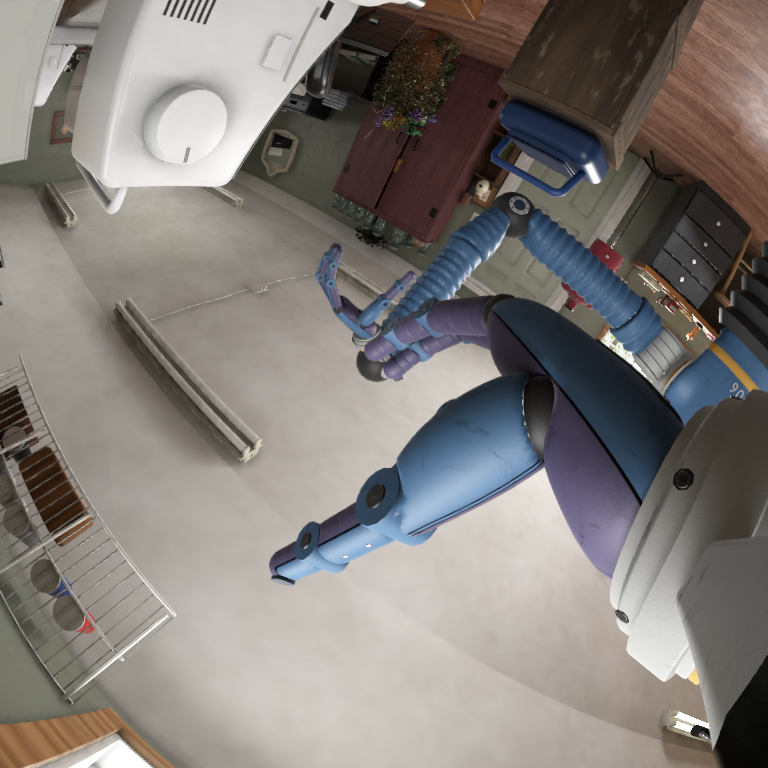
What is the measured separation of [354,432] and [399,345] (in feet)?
4.829

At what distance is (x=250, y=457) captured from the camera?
4.251ft

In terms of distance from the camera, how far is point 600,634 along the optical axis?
1.255 meters

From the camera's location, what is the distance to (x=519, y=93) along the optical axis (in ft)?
1.674

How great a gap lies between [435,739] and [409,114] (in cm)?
356.9

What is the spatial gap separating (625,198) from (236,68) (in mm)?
3182

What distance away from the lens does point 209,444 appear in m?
1.267

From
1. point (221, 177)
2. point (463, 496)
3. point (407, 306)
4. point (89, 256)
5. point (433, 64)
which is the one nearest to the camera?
point (463, 496)

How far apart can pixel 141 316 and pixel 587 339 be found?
186.0 centimetres

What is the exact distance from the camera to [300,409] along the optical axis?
1.612m

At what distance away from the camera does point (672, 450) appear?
2.00 inches

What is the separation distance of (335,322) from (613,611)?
8.035 ft

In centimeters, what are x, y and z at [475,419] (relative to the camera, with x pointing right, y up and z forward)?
(2.3, -0.9, 8.6)

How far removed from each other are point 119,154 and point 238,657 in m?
1.018

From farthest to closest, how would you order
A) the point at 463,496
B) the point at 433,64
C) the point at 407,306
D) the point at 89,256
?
1. the point at 433,64
2. the point at 89,256
3. the point at 407,306
4. the point at 463,496

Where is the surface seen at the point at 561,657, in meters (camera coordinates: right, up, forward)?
(0.787, -1.212, 1.112)

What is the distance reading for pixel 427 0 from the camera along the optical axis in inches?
8.90

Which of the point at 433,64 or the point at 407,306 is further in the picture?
the point at 433,64

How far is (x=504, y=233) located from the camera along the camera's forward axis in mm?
716

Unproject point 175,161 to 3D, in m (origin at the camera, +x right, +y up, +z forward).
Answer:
(-0.188, 0.201, 0.239)

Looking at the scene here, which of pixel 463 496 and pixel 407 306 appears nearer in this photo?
pixel 463 496

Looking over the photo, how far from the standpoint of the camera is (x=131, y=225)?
2141mm

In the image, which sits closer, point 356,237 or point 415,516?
point 415,516
